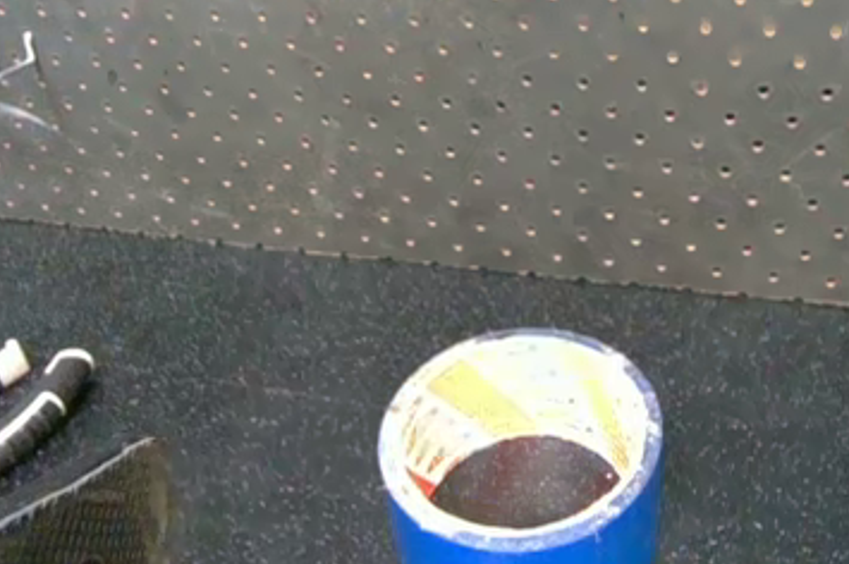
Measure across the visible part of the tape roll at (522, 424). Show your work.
True span ≈ 8.2 cm
Opposite edges: (383, 479), (658, 479)
Span in the image = 658 − 383 = 275 px
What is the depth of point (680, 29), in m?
0.327
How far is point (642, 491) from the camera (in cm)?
22.7
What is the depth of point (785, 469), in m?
0.287
